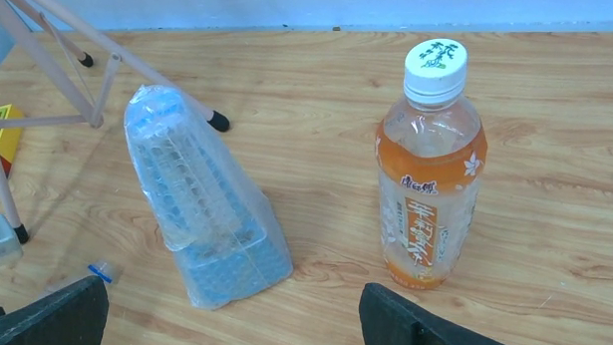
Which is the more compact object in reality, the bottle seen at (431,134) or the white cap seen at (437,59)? white cap
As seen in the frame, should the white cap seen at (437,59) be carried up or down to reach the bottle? down
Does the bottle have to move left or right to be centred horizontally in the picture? left
